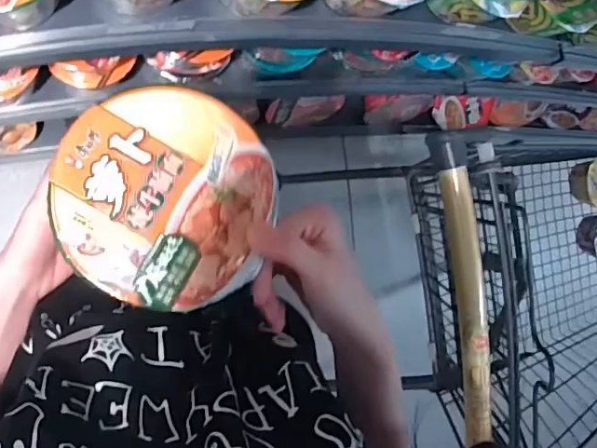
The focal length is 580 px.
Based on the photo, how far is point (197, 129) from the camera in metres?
0.337

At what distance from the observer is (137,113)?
32.6 cm

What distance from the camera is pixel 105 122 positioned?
31.9 centimetres

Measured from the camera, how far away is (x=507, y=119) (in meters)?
1.420

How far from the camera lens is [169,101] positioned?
0.333m

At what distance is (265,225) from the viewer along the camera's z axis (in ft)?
1.118

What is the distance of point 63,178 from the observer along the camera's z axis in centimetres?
30.5

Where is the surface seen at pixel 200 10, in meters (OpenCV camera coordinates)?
(-0.101, -0.250, 0.633)

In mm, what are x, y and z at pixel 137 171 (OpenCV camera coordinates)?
(-92, -31, 322)

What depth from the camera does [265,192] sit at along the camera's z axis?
13.56 inches

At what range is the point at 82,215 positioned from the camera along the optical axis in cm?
30.6

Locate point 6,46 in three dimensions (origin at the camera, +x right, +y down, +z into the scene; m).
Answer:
(-0.320, -0.216, 0.577)
